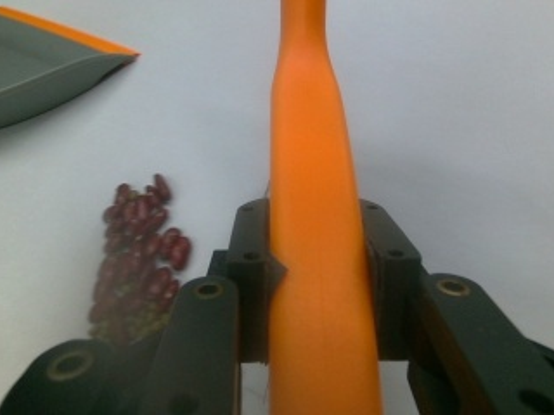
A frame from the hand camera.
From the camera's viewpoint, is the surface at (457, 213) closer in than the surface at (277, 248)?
no
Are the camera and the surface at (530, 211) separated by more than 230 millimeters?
no
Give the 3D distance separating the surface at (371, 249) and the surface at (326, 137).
26 millimeters
